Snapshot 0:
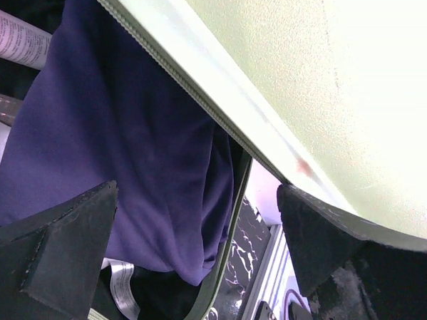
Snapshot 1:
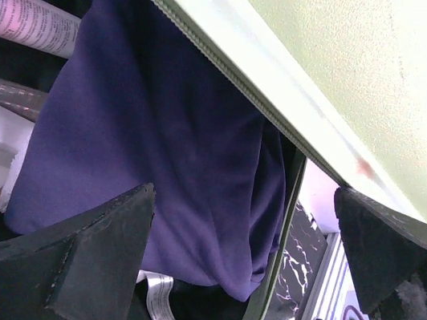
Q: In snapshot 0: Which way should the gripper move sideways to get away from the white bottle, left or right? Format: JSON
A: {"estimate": "right"}
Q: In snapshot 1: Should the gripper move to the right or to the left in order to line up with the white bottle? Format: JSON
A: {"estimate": "left"}
